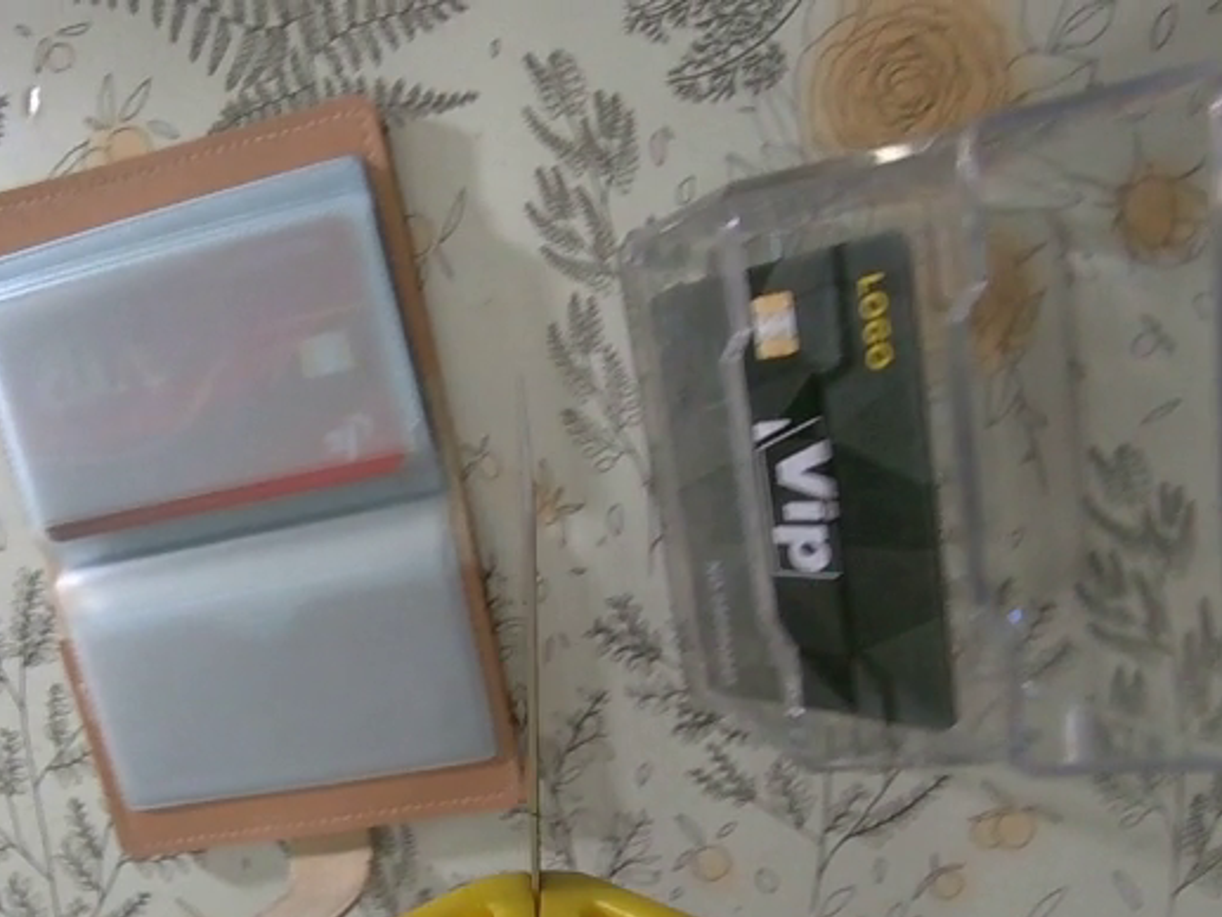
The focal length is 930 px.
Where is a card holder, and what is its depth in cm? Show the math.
Pixel: (199, 320)
Edges: (152, 155), (338, 830)
Apparent size = sqrt((338 - 152)**2 + (830 - 155)**2) = 700 px
Actual size ~ 15.7 cm
Depth = focal length * actual size / apparent size = 930 * 15.7 / 700 = 20.9 cm
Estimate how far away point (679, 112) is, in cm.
18.8
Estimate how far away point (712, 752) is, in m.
0.216
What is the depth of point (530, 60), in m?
0.189
